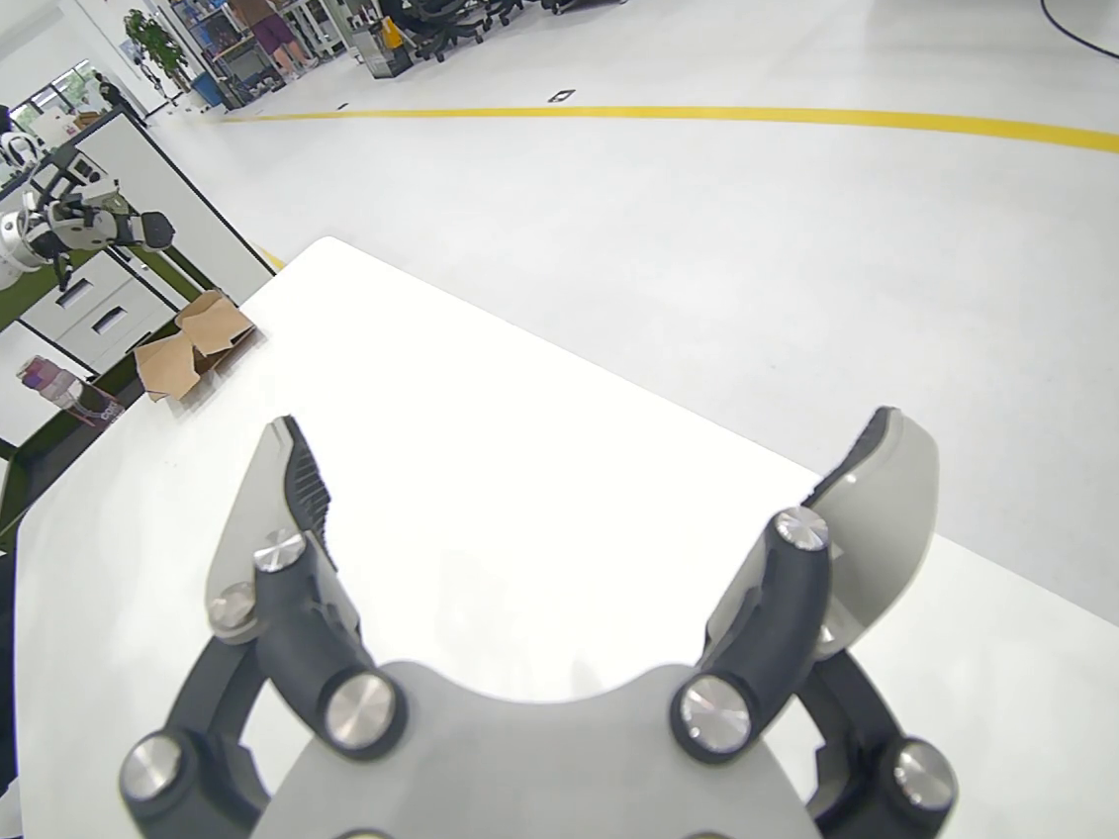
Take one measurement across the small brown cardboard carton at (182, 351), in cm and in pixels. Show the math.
Actual size ≈ 14.8 cm
Opposite edges: (145, 386), (234, 305)
Size in the image = √((234 − 145)² + (386 − 305)²) = 120 px
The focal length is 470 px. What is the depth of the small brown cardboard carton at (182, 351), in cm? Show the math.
Distance from the camera = focal length × actual size ÷ size in the image = 470 × 14.8 ÷ 120 = 58.0 cm
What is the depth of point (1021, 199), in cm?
107.0
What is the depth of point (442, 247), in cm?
170.5
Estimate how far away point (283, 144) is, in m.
2.882
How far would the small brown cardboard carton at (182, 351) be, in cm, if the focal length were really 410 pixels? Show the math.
Distance from the camera = focal length × actual size ÷ size in the image = 410 × 14.8 ÷ 120 = 50.6 cm
